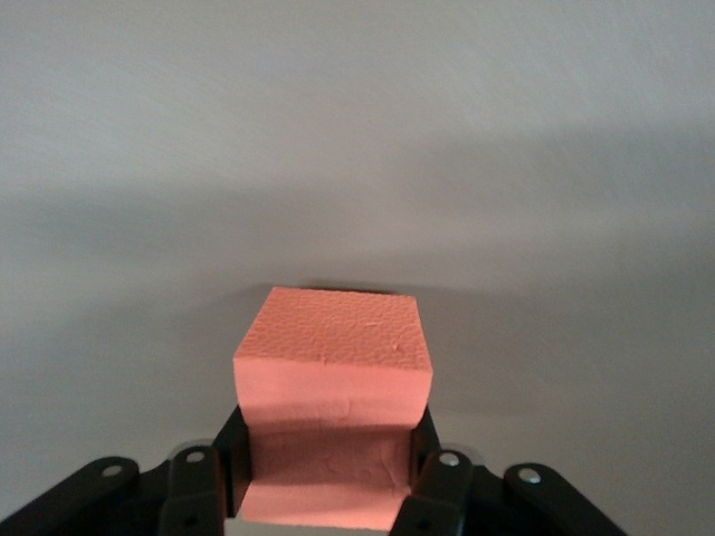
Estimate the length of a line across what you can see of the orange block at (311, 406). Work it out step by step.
Actual size ≈ 5.7 cm
Edges: (239, 403), (421, 413)
Size in the image = √((421 − 239)² + (413 − 403)²) = 182 px
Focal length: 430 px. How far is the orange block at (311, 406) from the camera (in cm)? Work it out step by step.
Distance = focal length × actual size / size in the image = 430 × 5.7 / 182 = 13.5 cm
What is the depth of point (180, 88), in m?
0.176
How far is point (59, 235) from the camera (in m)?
0.196
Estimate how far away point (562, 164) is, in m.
0.179
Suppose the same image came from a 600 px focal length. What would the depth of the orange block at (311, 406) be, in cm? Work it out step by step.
Distance = focal length × actual size / size in the image = 600 × 5.7 / 182 = 18.8 cm
